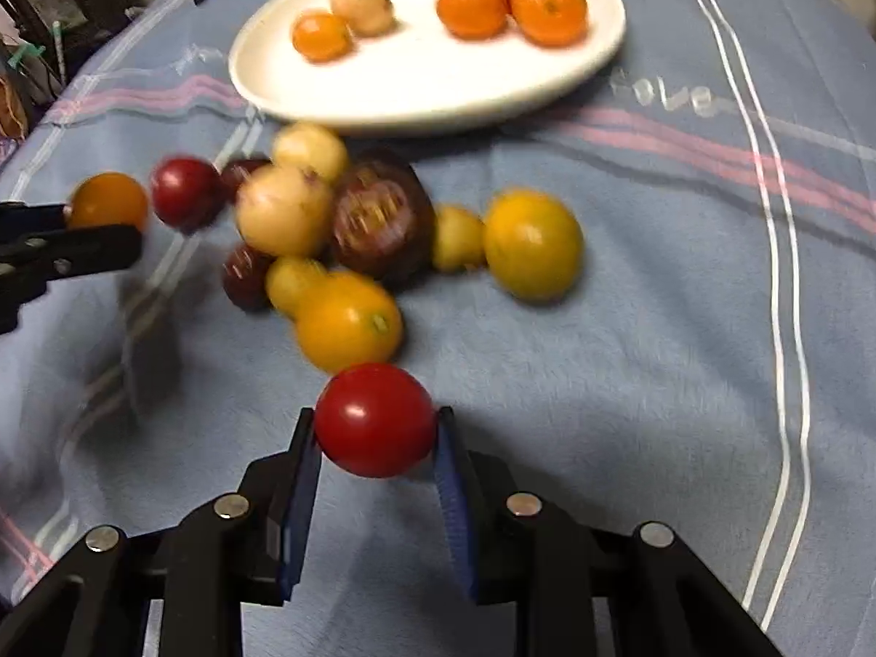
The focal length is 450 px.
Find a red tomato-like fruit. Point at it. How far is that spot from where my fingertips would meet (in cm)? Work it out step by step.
Where the fingertips would meet: pixel (383, 431), depth ≈ 12.9 cm
Red tomato-like fruit: pixel (375, 422), depth ≈ 10.1 cm
Forward = object depth - fingertip depth = 10.1 - 12.9 = -2.8 cm
Right of the fingertips ≈ -0.2 cm
Down from the fingertips ≈ -1.0 cm
Total distance = sqrt(forward^2 + right^2 + down^2) = sqrt((-2.8)^2 + (-0.2)^2 + (-1.0)^2) = 3.0 cm
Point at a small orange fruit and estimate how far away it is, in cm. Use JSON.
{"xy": [322, 38], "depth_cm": 24.5}
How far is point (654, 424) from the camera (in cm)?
13.3
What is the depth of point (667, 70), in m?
0.20
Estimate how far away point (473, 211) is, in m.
0.19
